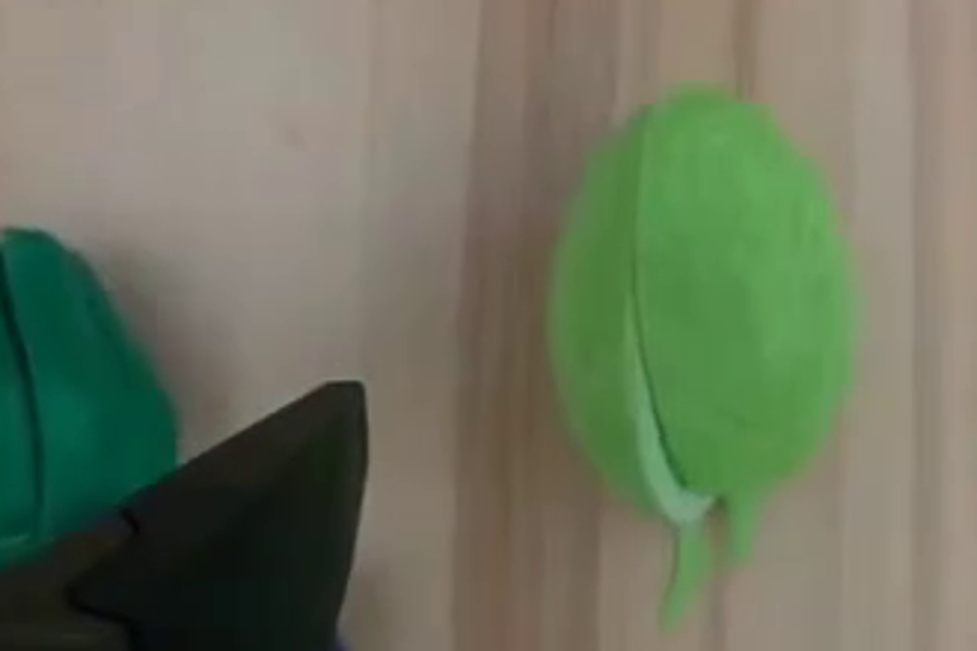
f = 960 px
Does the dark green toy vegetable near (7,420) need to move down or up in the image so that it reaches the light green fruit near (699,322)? up
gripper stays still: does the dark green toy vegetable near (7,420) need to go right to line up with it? yes
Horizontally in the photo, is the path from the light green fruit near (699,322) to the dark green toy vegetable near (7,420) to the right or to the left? left
